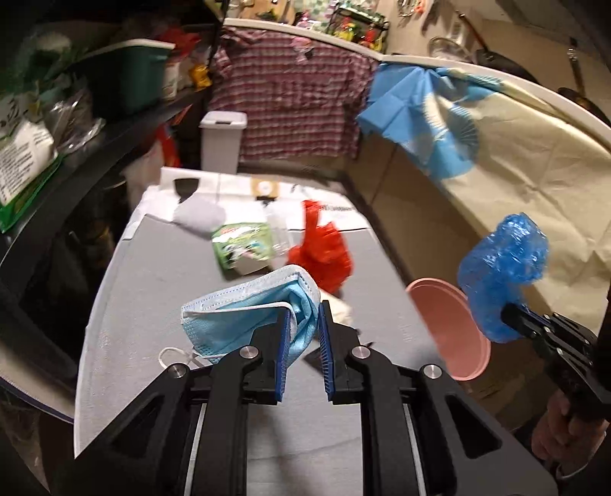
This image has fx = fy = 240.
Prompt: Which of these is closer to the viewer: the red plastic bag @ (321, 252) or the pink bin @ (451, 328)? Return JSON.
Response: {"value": "red plastic bag"}

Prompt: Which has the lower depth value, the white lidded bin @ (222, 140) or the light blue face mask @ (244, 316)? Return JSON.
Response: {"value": "light blue face mask"}

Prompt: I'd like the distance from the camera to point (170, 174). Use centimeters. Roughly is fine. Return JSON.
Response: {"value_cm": 39}

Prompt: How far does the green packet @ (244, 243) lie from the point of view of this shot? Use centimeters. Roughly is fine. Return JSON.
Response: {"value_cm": 35}

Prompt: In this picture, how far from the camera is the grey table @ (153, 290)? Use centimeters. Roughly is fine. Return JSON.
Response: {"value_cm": 25}

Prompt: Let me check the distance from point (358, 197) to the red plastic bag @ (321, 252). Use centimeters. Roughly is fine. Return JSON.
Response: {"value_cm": 108}

